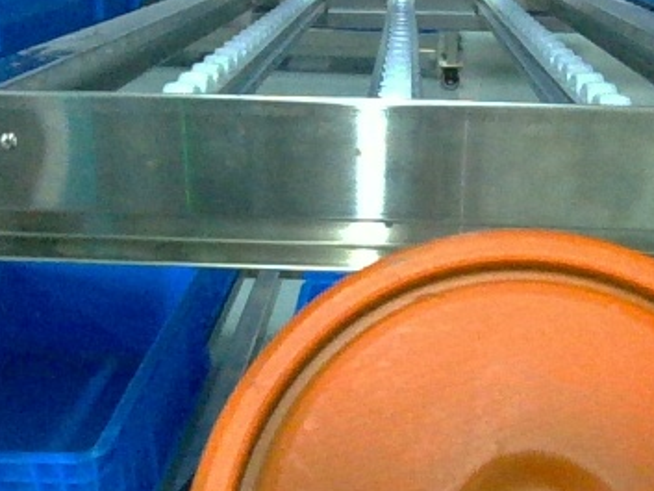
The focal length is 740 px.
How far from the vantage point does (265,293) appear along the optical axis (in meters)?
1.307

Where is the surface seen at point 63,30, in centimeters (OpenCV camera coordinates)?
(-23.0, -18.9, 66.1)

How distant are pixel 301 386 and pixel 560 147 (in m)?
0.323

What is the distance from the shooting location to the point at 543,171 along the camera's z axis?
381 mm

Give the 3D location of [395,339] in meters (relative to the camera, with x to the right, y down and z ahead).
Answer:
(0.008, 0.010, 0.082)

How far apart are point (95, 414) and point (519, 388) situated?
3.383 feet

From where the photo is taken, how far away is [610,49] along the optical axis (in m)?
0.729

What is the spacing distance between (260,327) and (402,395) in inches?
44.27

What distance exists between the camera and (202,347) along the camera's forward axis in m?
1.090

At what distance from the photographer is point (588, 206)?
390mm

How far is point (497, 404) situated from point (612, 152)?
32.9 centimetres

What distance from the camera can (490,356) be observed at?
0.080 metres

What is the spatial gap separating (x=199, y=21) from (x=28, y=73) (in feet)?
1.278

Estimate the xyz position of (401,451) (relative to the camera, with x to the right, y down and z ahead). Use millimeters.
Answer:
(8, 22, 82)

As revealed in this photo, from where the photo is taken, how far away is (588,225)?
394 mm

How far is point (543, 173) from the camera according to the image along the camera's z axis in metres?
0.382

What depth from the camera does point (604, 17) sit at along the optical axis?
28.87 inches

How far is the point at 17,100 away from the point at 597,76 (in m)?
0.394
